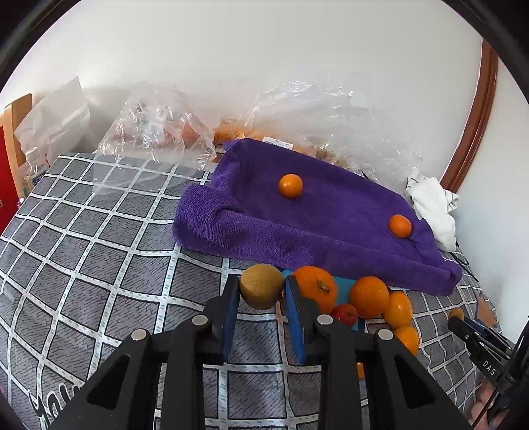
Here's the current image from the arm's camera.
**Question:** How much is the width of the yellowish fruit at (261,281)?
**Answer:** 1.0 inches.

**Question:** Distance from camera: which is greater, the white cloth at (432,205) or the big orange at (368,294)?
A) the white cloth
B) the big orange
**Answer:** A) the white cloth

